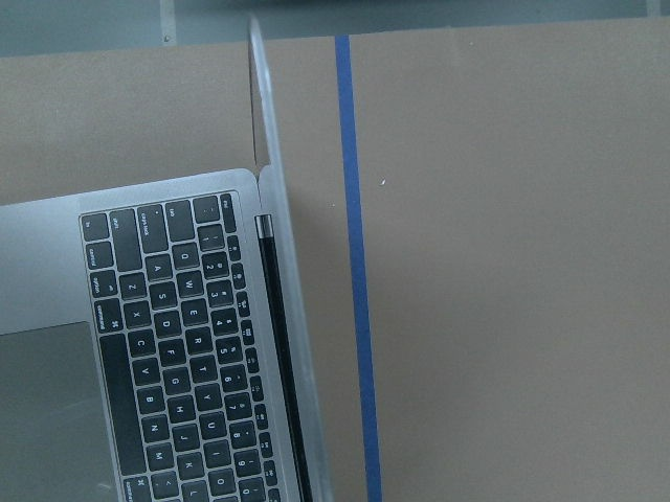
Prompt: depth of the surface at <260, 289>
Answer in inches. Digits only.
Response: 13.1

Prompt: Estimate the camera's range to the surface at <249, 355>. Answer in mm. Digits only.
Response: 328

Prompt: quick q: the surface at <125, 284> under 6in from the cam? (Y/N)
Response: N

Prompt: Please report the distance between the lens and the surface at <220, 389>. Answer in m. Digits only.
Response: 0.327

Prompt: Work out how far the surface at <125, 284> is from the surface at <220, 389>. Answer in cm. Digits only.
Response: 9.5

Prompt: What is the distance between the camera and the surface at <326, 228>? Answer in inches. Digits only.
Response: 13.5

